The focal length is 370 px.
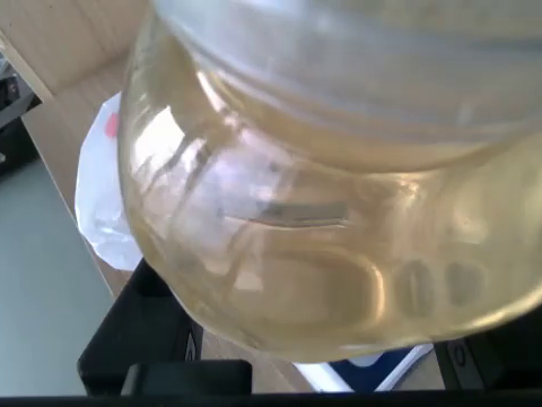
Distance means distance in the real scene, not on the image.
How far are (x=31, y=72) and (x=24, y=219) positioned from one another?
974 millimetres

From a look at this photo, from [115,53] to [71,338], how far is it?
2.771 ft

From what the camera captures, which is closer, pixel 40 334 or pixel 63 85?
pixel 63 85

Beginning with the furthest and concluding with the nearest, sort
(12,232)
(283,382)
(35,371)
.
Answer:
(12,232), (35,371), (283,382)

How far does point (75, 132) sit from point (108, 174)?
228 mm

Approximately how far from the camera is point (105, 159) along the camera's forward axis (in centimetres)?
36.9

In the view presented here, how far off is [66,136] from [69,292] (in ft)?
2.681

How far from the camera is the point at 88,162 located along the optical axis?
0.360 m

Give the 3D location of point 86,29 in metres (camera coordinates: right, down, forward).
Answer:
(-0.308, -0.290, 0.614)

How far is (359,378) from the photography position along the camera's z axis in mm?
250

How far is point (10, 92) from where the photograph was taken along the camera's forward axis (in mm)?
1483

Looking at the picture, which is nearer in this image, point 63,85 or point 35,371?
point 63,85

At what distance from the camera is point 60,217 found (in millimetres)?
1372

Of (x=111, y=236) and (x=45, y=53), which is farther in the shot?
(x=45, y=53)

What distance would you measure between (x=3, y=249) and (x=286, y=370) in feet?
4.599

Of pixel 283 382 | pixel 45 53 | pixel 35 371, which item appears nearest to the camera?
pixel 283 382

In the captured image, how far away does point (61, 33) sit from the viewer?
23.58 inches

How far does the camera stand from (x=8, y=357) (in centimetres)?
106.9

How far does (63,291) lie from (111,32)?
2.897 ft

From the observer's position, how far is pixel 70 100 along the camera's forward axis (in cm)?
60.6

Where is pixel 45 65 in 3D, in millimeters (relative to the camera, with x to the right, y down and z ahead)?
(-375, -230, 612)

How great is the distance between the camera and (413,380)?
0.907 feet

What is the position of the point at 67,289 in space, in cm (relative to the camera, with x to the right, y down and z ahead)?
(-65.3, 27.7, 118.2)
